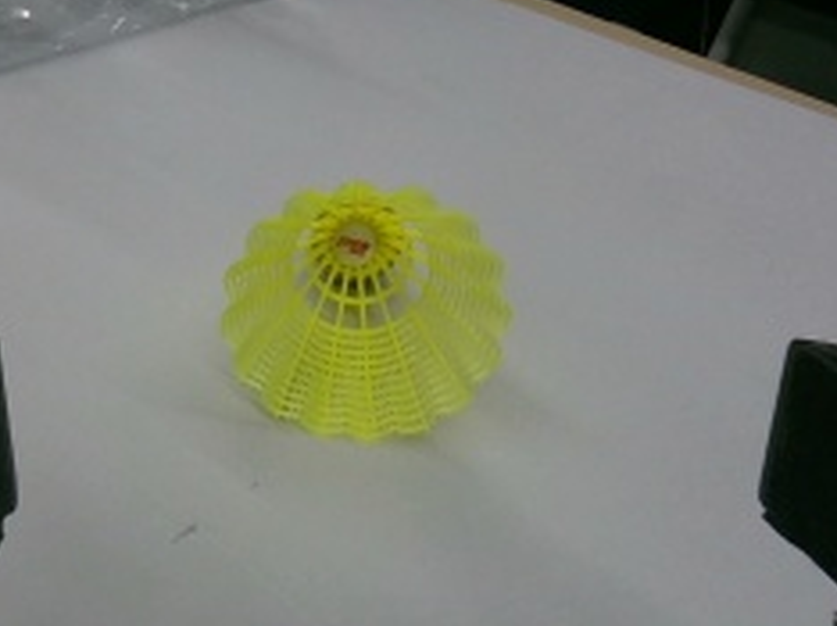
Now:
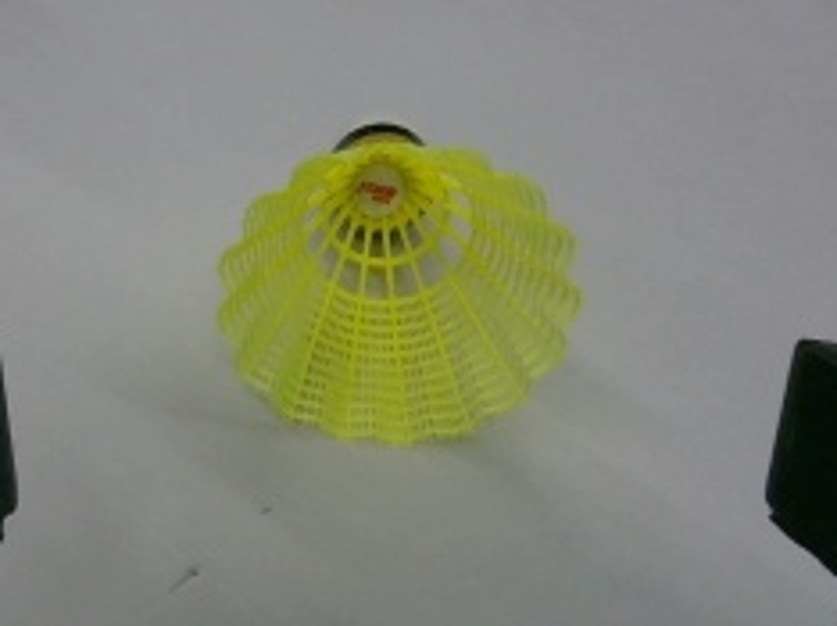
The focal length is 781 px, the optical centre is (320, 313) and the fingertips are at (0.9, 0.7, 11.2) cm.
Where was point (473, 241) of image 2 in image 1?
[430, 280]
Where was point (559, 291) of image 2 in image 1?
[495, 308]
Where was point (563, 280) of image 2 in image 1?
[497, 299]
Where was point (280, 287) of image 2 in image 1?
[272, 308]
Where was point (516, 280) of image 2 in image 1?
[463, 306]
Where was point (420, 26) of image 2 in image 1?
[390, 115]
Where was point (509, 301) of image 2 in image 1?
[458, 323]
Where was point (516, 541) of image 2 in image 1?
[464, 517]
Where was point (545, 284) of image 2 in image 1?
[485, 305]
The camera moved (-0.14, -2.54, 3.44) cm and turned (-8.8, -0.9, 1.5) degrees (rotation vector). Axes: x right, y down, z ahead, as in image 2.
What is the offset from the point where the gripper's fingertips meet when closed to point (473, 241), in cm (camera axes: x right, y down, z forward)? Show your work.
In image 1: (430, 280)
Lens distortion: small
Without the rotation = (430, 280) rotated by (8.8, 0.9, -1.5) degrees = (442, 155)
Disparity in y = 155 - 241 = -86 px
Pixels from centre = 155 - 313 = -158 px
Depth = (focal length × move down - pixels from centre × move ahead) / disparity = (781 × (-2.54) - (-158) × 3.44) / (-86) = (-1983.74 - (-543.52)) / (-86) = -1440.22 / (-86) = 16.7 cm
Right of the camera = (x - centre x) × depth / focal length = (473 - 320) × 16.7 / 781 = 3.3 cm
Down from the camera = (y - centre y) × depth / focal length = (241 - 313) × 16.7 / 781 = -1.5 cm
Offset = (right, down, depth) - fingertips = (3.3, -1.5, 16.7) - (0.9, 0.7, 11.2) = (2.4, -2.2, 5.5) cm
Is that point where the fingertips would close? no
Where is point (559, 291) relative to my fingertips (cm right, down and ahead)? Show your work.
In image 1: (495, 308)
Lens distortion: small
Without the rotation = (495, 308) rotated by (8.8, 0.9, -1.5) degrees = (509, 182)
Disparity in y = 182 - 291 = -109 px
Pixels from centre = 182 - 313 = -131 px
Depth = (focal length × move down - pixels from centre × move ahead) / disparity = (781 × (-2.54) - (-131) × 3.44) / (-109) = (-1983.74 - (-450.64)) / (-109) = -1533.1 / (-109) = 14.1 cm
Right of the camera = (x - centre x) × depth / focal length = (559 - 320) × 14.1 / 781 = 4.3 cm
Down from the camera = (y - centre y) × depth / focal length = (291 - 313) × 14.1 / 781 = -0.4 cm
Offset = (right, down, depth) - fingertips = (4.3, -0.4, 14.1) - (0.9, 0.7, 11.2) = (3.4, -1.1, 2.9) cm
Is that point where the fingertips would close? no
